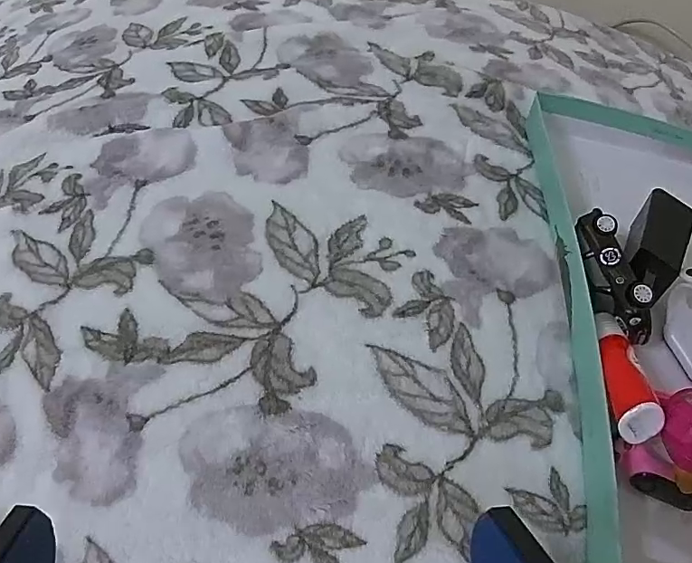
**Question:** So which is further, point x=689, y=78 or point x=273, y=483?
**Answer:** Point x=689, y=78.

**Question:** camera to point x=535, y=75 distance pls
**Answer:** 40.3 cm.

**Question:** Which one is closer to the lens, point x=29, y=386 or point x=151, y=14, in this image?
**Answer:** Point x=29, y=386.

**Question:** Would you say point x=141, y=550 is behind point x=228, y=60, depth-wise, from the camera's view?
**Answer:** No.

**Question:** What's the 3D distance point x=228, y=60 to point x=141, y=550?
**Answer:** 33.8 cm.

